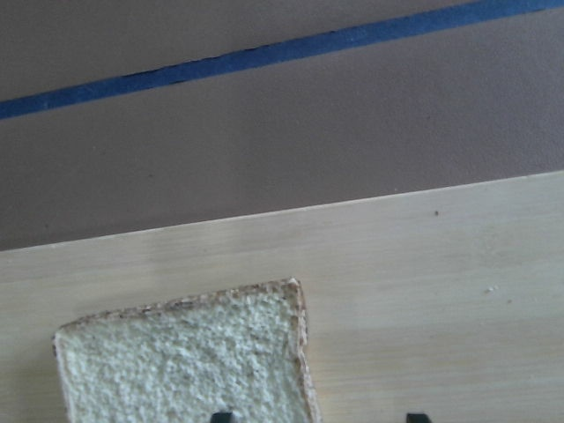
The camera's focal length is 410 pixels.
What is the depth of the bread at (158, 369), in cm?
18.7
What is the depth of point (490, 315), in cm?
16.3
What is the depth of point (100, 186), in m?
0.213
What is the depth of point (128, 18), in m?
0.217
